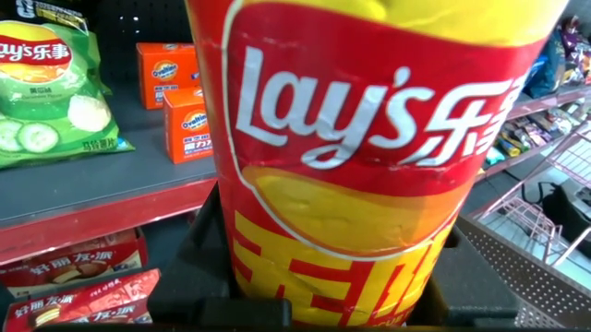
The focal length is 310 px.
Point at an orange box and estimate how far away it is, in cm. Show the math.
Position in the image: (189, 147)
Edges: (180, 90), (191, 160)
Size in the image = √((191 - 180)² + (160 - 90)²) = 71 px
Physical size ≈ 10.2 cm
Depth = focal length × physical size / size in the image = 310 × 10.2 / 71 = 44.5 cm
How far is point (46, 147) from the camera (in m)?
0.363
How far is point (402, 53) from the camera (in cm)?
4.1
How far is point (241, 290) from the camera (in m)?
0.077
